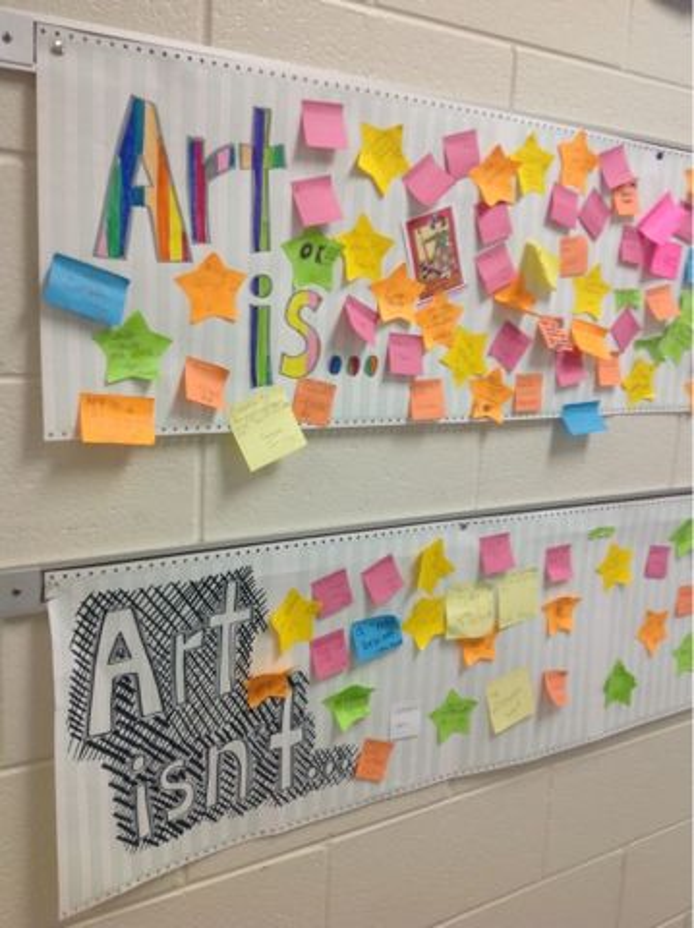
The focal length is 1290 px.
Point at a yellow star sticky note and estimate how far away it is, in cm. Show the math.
Pixel: (381, 155)
Edges: (375, 126), (385, 192)
Apparent size = √((385 − 375)² + (192 − 126)²) = 67 px
Real size ≈ 6.9 cm
Distance = focal length × real size / apparent size = 1290 × 6.9 / 67 = 132.9 cm
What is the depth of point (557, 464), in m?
1.567
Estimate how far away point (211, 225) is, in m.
1.258
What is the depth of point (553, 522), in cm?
157.1
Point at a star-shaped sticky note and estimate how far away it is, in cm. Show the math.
Pixel: (132, 350)
Edges: (103, 350), (167, 348)
Apparent size = √((167 − 103)² + (350 − 348)²) = 64 px
Real size ≈ 6.2 cm
Distance = focal length × real size / apparent size = 1290 × 6.2 / 64 = 125.0 cm
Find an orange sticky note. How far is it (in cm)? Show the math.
Pixel: (116, 418)
Edges: (80, 416), (153, 422)
Apparent size = √((153 − 80)² + (422 − 416)²) = 73 px
Real size ≈ 7.1 cm
Distance = focal length × real size / apparent size = 1290 × 7.1 / 73 = 125.5 cm
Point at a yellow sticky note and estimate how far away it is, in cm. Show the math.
Pixel: (265, 428)
Edges: (260, 389), (271, 463)
Apparent size = √((271 − 260)² + (463 − 389)²) = 75 px
Real size ≈ 7.6 cm
Distance = focal length × real size / apparent size = 1290 × 7.6 / 75 = 130.7 cm
